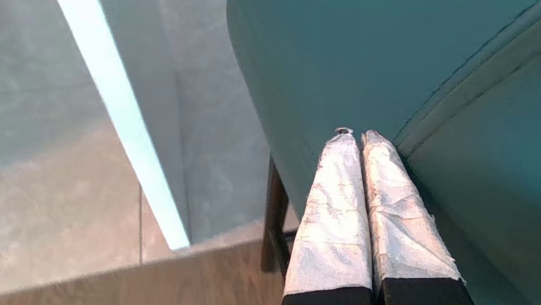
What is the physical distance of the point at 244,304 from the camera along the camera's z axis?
79.2 centimetres

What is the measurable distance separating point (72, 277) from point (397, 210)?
87.9cm

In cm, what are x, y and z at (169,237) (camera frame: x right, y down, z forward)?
(-19.3, 16.7, 83.3)

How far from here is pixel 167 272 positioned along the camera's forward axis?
839 millimetres

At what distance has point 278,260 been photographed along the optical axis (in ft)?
2.568

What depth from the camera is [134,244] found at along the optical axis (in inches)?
34.74

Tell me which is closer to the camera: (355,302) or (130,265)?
(355,302)

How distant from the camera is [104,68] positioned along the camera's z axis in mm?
531

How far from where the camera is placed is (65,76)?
4.155ft

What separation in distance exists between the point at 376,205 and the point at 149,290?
803mm

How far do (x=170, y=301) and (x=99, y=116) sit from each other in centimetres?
56.6

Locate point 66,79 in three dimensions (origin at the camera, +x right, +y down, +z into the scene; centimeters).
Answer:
(-56.8, -20.2, 125.2)

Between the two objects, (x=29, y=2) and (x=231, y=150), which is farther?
(x=29, y=2)

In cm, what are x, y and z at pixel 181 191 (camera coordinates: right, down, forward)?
(-17.9, 8.1, 87.7)

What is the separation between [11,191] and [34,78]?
41.3 centimetres

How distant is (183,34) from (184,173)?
1.964ft

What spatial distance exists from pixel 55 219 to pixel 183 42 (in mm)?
689

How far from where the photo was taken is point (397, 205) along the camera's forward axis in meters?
0.094

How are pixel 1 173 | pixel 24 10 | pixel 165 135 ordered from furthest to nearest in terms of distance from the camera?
pixel 24 10
pixel 1 173
pixel 165 135

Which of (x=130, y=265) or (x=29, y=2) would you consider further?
(x=29, y=2)

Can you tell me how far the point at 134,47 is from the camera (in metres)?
0.638

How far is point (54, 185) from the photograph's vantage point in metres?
0.992

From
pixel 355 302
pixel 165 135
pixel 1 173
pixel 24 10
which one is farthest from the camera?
pixel 24 10
